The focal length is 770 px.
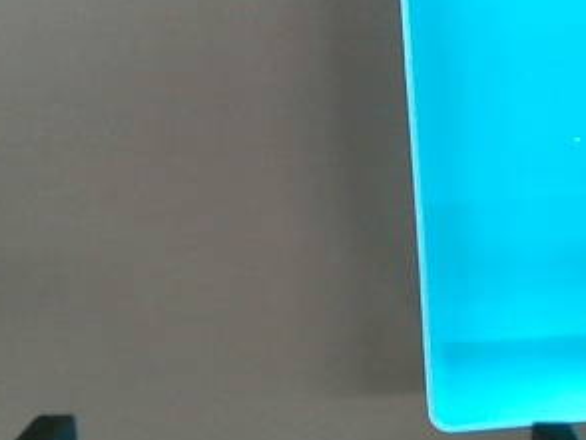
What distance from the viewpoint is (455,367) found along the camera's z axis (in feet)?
1.853

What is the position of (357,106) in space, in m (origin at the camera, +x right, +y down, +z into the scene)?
(0.046, -0.081, 0.542)

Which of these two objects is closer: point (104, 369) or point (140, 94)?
point (140, 94)

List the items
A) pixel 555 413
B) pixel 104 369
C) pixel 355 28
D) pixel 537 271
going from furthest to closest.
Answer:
pixel 104 369 → pixel 537 271 → pixel 355 28 → pixel 555 413

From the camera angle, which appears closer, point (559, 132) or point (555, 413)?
point (555, 413)

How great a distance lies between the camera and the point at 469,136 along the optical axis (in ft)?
1.774

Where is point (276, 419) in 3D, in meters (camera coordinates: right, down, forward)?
(-0.012, 0.156, 0.625)

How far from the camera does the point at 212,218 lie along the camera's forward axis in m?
0.578

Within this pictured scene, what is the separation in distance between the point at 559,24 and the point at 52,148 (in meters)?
0.371

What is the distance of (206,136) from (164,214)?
2.65 inches

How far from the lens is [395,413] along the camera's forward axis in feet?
2.013

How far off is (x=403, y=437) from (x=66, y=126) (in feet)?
1.148

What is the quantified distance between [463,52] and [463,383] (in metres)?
0.231

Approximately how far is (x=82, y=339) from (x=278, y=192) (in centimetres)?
19.4

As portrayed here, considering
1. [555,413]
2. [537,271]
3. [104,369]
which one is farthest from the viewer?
[104,369]

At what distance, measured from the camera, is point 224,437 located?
63.4 cm

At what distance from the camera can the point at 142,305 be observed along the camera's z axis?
605 mm

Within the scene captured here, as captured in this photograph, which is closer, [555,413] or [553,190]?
[555,413]

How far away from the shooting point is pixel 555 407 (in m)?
0.496

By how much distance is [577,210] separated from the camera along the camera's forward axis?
1.806 ft

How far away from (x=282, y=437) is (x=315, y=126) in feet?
0.827

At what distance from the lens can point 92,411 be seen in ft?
2.088

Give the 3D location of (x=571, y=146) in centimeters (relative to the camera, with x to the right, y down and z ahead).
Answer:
(19.9, -5.3, 53.6)
